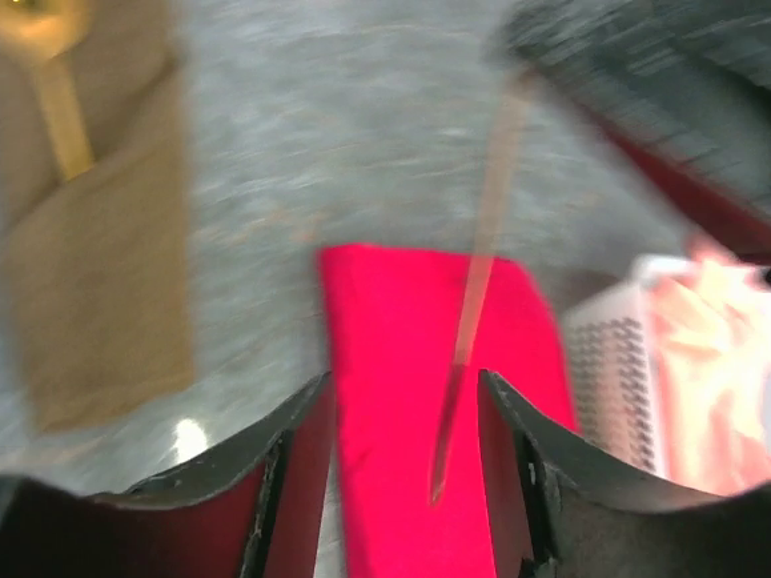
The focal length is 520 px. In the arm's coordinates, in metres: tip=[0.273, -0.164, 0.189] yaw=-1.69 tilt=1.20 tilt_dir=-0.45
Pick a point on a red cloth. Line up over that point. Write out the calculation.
Red cloth: at (420, 560)
Going straight down, the gripper lands at: (200, 406)
Gap right in the picture ≈ 0.135 m
Gap up in the picture ≈ -0.095 m
Picture right, in the arm's axes = (cos(yaw), sin(yaw)) = (cos(-1.69), sin(-1.69)) = (-0.119, -0.993)
Picture up, in the arm's axes = (-sin(yaw), cos(yaw)) = (0.993, -0.119)
Move = gap right × picture right + gap up × picture up = 0.135 × (-0.119, -0.993) + (-0.095) × (0.993, -0.119) = (-0.110, -0.123) m
Goal = tip + move = (0.273, -0.164) + (-0.110, -0.123) = (0.163, -0.287) m
Distance to move = √((-0.110)² + (-0.123)²) = 0.165 m
Already lined up (within 0.02 m)? 0.165 ≥ 0.02, so no
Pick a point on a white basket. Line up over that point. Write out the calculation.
White basket: at (614, 385)
Going straight down, the gripper lands at: (200, 406)
Gap right in the picture ≈ 0.327 m
Gap up in the picture ≈ 0.023 m
Picture right, in the arm's axes = (cos(yaw), sin(yaw)) = (cos(-1.69), sin(-1.69)) = (-0.119, -0.993)
Picture up, in the arm's axes = (-sin(yaw), cos(yaw)) = (0.993, -0.119)
Move = gap right × picture right + gap up × picture up = 0.327 × (-0.119, -0.993) + 0.023 × (0.993, -0.119) = (-0.016, -0.327) m
Goal = tip + move = (0.273, -0.164) + (-0.016, -0.327) = (0.257, -0.491) m
Distance to move = √((-0.016)² + (-0.327)²) = 0.327 m
Already lined up (within 0.02 m)? 0.327 ≥ 0.02, so no
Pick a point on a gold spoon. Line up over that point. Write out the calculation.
Gold spoon: at (35, 32)
Going straight down, the gripper lands at: (200, 406)
Gap right in the picture ≈ -0.097 m
Gap up in the picture ≈ 0.167 m
Picture right, in the arm's axes = (cos(yaw), sin(yaw)) = (cos(-1.69), sin(-1.69)) = (-0.119, -0.993)
Picture up, in the arm's axes = (-sin(yaw), cos(yaw)) = (0.993, -0.119)
Move = gap right × picture right + gap up × picture up = -0.097 × (-0.119, -0.993) + 0.167 × (0.993, -0.119) = (0.177, 0.076) m
Goal = tip + move = (0.273, -0.164) + (0.177, 0.076) = (0.450, -0.088) m
Distance to move = √(0.177² + 0.076²) = 0.193 m
Already lined up (within 0.02 m)? 0.193 ≥ 0.02, so no
